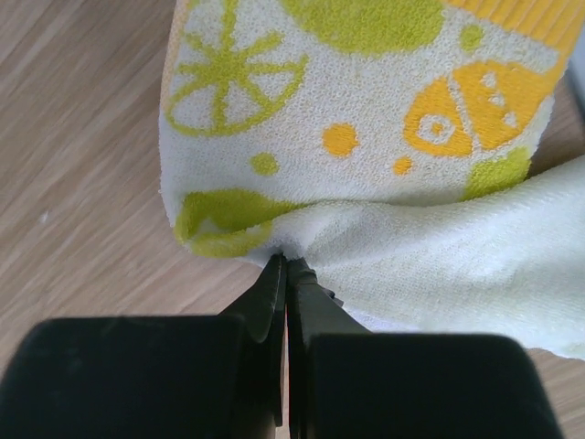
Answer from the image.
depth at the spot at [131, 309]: 16.9 centimeters
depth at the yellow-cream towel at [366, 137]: 12.5 centimeters
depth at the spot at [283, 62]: 11.4 centimeters
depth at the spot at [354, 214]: 13.5 centimeters
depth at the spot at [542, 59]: 11.6 centimeters
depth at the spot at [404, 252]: 14.2 centimeters
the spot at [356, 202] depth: 13.5 centimeters
